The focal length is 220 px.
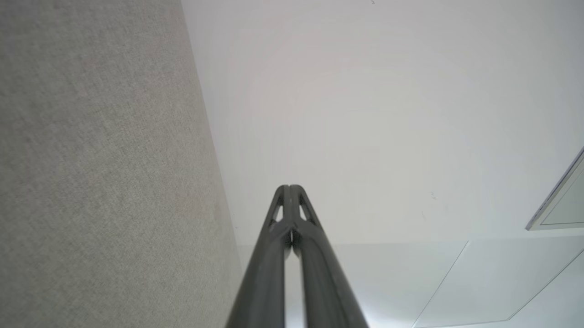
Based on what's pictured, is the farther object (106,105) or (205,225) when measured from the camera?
(205,225)

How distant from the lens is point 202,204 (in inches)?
12.89

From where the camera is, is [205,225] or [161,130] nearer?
[161,130]

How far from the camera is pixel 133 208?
0.617 feet

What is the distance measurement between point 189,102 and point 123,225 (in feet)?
0.576

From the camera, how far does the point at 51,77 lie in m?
0.125

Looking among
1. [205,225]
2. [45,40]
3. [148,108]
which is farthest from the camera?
[205,225]

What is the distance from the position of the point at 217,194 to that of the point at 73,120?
0.269 m

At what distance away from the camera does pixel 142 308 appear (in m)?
0.196

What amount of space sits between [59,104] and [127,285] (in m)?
0.148

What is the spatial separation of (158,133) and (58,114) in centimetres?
9.2

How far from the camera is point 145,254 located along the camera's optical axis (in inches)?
7.90

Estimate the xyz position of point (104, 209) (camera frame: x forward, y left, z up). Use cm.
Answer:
(16.1, 13.8, -3.9)

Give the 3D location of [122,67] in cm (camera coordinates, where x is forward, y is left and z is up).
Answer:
(18.0, 13.8, 7.3)

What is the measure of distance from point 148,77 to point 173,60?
6.0 centimetres

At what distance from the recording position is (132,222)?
0.611 ft

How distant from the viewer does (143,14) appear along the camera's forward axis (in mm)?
205

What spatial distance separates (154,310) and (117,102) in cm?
19.6

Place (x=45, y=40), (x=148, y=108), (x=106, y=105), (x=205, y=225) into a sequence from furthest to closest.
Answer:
(x=205, y=225) → (x=148, y=108) → (x=106, y=105) → (x=45, y=40)

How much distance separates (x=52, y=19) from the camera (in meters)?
0.125

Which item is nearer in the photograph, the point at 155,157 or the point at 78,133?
the point at 78,133

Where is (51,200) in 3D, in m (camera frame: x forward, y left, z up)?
(0.126, 0.142, -0.026)

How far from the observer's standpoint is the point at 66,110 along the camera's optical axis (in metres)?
0.135
